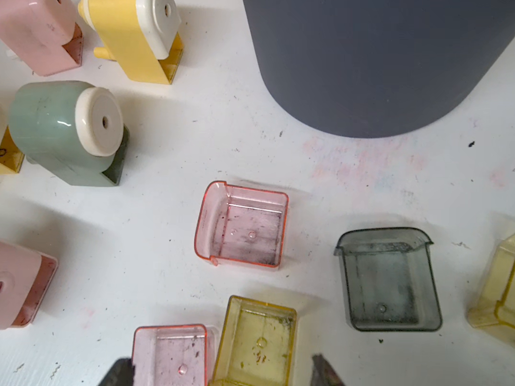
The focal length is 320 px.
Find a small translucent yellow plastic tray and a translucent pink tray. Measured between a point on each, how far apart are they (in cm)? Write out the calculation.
Small translucent yellow plastic tray: pixel (254, 354), depth ≈ 22.1 cm
Translucent pink tray: pixel (171, 380), depth ≈ 23.0 cm
Gap across the image ≈ 6.2 cm
Depth gap = 23.0 - 22.1 = 0.9 cm
Straight-line distance = √(gap across the image² + depth gap²) = √(6.2² + 0.9²) = 6.3 cm
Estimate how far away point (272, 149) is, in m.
0.28
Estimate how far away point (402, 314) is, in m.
0.21
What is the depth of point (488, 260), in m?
0.21
